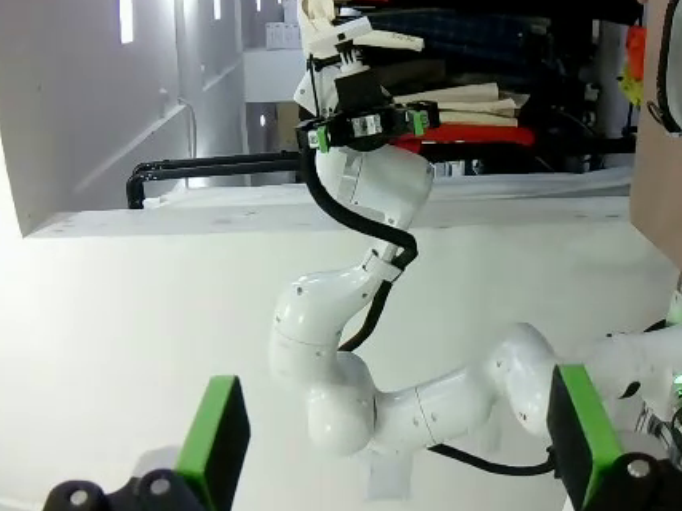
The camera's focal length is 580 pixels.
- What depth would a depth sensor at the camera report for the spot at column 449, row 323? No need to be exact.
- 2.1 meters.
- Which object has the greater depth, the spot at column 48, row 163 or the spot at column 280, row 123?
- The spot at column 280, row 123.
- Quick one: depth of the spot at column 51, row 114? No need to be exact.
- 2.1 meters.
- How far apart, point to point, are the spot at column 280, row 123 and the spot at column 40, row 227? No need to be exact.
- 4.3 meters.
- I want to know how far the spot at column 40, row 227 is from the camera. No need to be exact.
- 2.0 meters.
